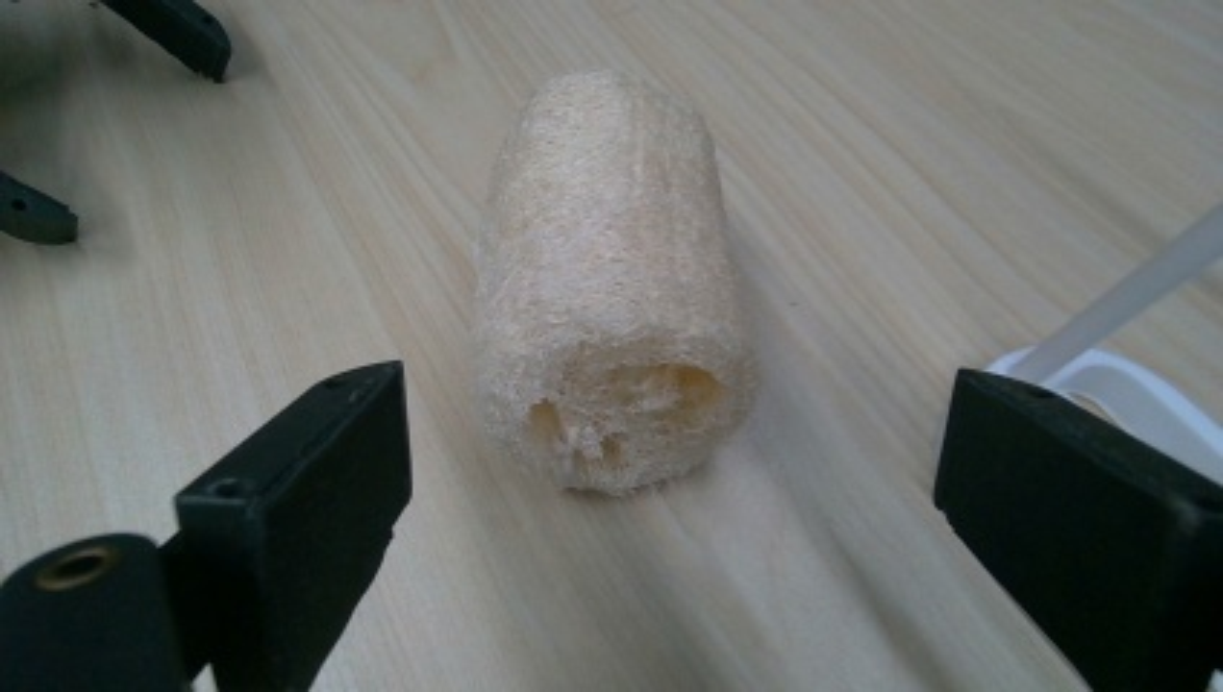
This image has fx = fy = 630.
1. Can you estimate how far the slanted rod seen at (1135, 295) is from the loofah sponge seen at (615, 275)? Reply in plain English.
It's about 10.4 centimetres.
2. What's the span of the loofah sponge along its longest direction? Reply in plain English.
Probably 10.2 centimetres.
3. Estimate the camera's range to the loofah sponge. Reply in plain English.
Somewhere near 12.2 centimetres.
